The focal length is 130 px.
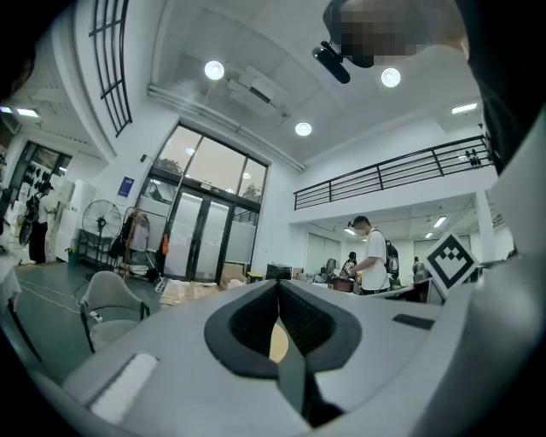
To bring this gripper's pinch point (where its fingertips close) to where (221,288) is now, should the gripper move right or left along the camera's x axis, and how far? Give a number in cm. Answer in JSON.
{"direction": "left", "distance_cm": 131.3}

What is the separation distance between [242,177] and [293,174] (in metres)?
2.13

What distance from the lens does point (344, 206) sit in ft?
10.15

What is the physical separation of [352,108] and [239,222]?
4.95 meters

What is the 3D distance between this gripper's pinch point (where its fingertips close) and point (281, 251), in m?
4.30

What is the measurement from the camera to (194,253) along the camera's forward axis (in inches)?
113.72

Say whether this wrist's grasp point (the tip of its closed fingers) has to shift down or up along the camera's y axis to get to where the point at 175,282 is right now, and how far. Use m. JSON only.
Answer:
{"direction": "down", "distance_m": 1.446}

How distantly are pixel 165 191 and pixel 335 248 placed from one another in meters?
7.43

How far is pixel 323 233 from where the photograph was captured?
228.97 inches

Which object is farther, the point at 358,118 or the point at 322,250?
the point at 322,250

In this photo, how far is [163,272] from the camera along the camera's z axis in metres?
2.37

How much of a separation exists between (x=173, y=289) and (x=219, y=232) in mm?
1787

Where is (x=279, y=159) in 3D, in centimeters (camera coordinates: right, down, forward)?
(21.0, -222.7, 467.6)

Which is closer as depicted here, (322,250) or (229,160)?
(229,160)

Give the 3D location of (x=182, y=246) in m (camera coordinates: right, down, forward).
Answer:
(-2.245, 0.716, 2.763)

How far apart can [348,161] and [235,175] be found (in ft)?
11.60

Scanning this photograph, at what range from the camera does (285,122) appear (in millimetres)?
3919

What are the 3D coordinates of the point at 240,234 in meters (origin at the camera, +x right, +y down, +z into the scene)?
(-1.003, 0.506, 3.740)

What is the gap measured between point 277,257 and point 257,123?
476.9cm

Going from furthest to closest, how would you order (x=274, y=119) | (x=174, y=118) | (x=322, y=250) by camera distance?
(x=322, y=250), (x=274, y=119), (x=174, y=118)

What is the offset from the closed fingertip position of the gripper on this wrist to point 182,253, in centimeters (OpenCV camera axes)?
(-226.4, 82.8, 261.4)

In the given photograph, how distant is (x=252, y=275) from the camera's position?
312.4cm

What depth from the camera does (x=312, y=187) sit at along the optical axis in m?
4.19

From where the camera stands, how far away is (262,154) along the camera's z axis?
13.722ft

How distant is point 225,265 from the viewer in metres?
3.13

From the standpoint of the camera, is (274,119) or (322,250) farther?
(322,250)

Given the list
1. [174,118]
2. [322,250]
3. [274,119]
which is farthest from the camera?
[322,250]
